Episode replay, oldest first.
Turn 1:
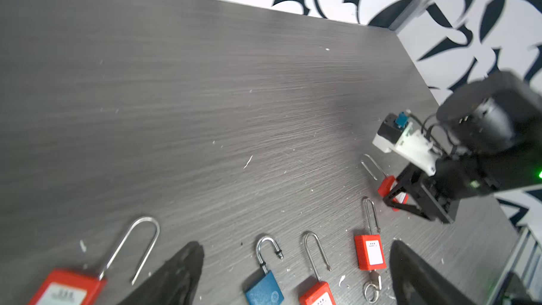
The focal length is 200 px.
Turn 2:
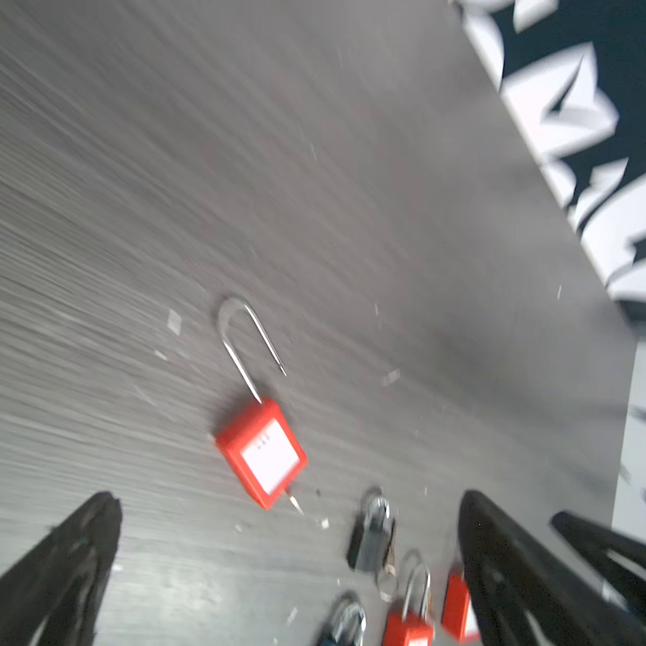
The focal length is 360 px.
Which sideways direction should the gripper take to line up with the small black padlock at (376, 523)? Right
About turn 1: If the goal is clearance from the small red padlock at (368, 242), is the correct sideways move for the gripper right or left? Left
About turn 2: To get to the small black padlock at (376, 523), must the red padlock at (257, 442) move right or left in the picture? Right
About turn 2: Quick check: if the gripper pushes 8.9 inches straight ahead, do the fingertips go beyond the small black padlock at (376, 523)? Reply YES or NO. YES
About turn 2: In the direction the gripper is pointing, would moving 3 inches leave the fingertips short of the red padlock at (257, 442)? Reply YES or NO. YES
